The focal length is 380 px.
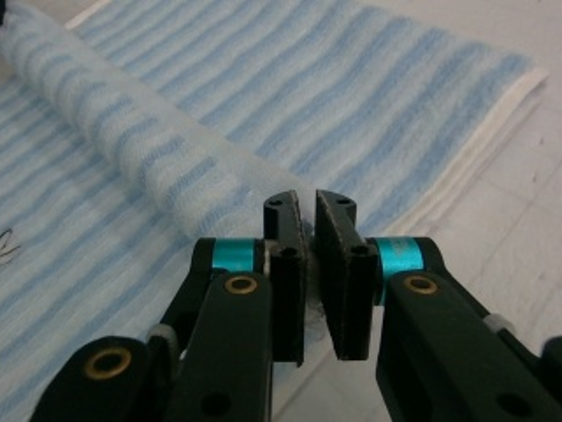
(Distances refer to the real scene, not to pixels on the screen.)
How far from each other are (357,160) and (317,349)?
0.267 feet

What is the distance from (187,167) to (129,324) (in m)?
0.062

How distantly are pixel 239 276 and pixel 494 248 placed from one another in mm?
100

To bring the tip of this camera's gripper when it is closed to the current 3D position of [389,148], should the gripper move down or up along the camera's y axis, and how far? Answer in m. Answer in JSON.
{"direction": "up", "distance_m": 0.033}

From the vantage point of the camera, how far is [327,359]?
0.117m

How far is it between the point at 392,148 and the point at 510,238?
0.055 m

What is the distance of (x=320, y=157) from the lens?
0.540 ft

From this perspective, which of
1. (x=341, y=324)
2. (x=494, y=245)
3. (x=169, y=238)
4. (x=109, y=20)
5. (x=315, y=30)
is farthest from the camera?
(x=109, y=20)

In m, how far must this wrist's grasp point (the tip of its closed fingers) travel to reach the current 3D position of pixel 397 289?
0.048

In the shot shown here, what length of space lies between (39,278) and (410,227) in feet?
0.487

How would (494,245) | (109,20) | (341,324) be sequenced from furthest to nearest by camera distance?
1. (109,20)
2. (494,245)
3. (341,324)

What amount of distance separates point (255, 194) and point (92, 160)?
102 millimetres

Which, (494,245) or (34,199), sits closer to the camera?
(494,245)

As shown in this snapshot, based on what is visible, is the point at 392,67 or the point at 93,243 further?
the point at 392,67

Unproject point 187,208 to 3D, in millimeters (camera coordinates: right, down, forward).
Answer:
(-33, -1, 132)

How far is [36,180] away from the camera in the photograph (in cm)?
18.5

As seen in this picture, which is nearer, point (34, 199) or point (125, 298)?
point (125, 298)

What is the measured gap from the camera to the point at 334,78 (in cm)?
19.1

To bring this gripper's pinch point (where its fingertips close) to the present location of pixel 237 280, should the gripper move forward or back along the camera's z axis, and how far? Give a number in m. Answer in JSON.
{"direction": "back", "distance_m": 0.043}

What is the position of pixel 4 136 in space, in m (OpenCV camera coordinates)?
(-0.156, -0.042, 0.208)

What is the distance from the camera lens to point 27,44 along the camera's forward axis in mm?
202

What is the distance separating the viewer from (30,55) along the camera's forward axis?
0.201 meters

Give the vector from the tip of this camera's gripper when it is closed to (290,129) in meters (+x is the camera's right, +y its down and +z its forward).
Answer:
(0.000, -0.044, 0.064)

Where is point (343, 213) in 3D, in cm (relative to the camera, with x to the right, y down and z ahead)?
(1.5, 0.1, 9.2)

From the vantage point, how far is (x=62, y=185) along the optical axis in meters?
0.180

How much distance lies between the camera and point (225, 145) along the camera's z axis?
16.8 cm

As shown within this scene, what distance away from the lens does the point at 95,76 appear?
188 mm
